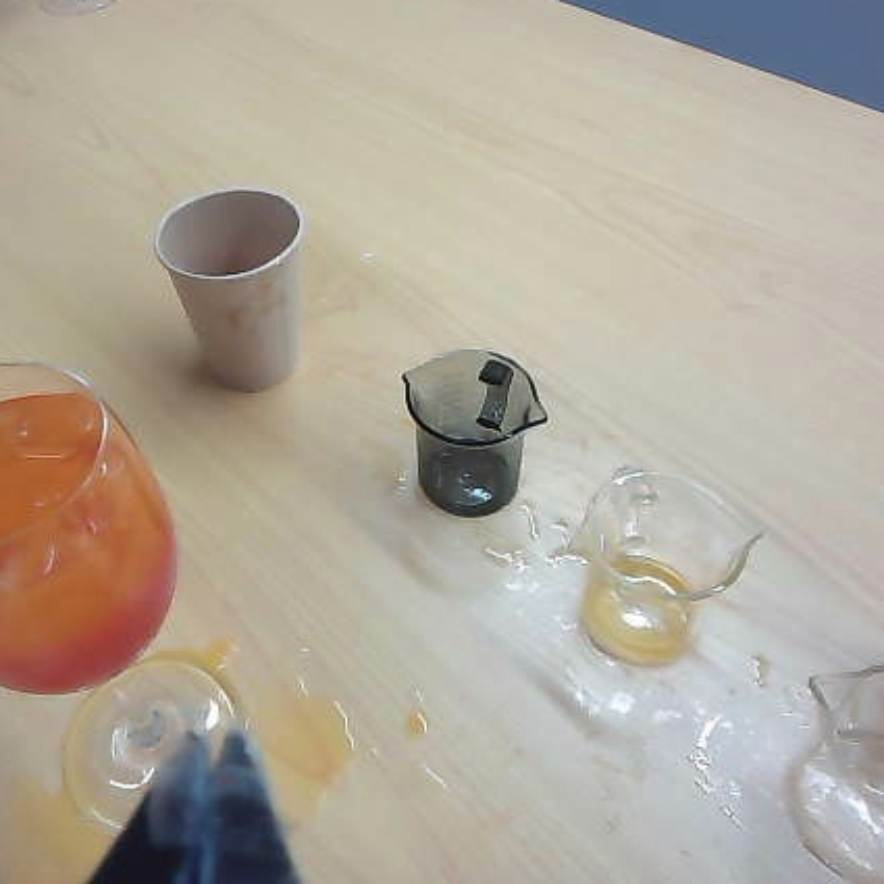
Operator: How long is the paper cup at <236, 288>, measured along its longest visible side? (Unit: cm)
Robot: ~10.7 centimetres
Operator: What's the actual width across the paper cup at <236, 288>? (Unit: cm)
Robot: ~6.3 centimetres
Operator: How far away from the viewer does the paper cup at <236, 288> sit? (Unit: cm)
Robot: ~46.2 centimetres
Operator: Tell me how far into the scene the goblet at <34, 533> sits, measured from the camera. (Unit: cm)
Robot: ~24.4 centimetres
Operator: How far is the paper cup at <236, 288> away from the goblet at <34, 533>? (Unit: cm)
Robot: ~23.7 centimetres
